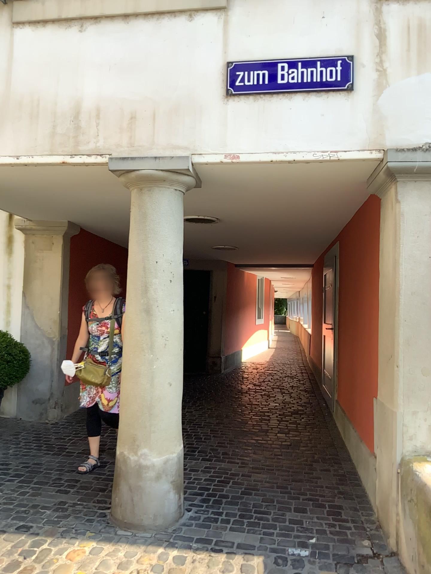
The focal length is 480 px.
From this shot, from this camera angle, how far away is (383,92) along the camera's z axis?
111 inches

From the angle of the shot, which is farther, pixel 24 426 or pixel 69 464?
pixel 24 426

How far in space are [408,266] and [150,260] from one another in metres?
1.50

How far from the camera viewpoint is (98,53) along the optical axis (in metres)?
3.05

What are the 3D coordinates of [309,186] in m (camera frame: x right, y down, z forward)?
(0.67, -0.71, 3.43)

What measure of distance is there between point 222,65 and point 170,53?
338mm

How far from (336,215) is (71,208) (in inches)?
93.3

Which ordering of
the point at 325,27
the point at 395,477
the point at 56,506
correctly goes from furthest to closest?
the point at 56,506, the point at 325,27, the point at 395,477

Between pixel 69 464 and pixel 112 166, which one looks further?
pixel 69 464

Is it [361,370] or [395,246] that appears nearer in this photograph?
[395,246]

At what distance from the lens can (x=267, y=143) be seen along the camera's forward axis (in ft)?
9.41

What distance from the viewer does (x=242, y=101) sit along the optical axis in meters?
2.89

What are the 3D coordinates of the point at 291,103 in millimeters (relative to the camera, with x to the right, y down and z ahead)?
(447, -1081, 2854)

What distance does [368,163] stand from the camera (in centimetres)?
286

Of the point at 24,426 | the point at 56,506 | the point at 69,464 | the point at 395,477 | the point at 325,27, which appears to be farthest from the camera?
the point at 24,426

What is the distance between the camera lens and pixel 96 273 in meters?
3.88

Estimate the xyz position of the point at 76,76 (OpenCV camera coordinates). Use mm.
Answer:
(-890, -1330, 3059)

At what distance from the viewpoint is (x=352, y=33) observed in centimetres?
282

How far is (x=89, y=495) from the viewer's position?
129 inches

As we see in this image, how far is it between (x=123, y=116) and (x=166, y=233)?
778mm

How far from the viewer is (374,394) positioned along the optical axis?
3.14 meters

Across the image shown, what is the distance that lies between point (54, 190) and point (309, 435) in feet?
10.8

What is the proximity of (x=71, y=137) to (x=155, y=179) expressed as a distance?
24.5 inches
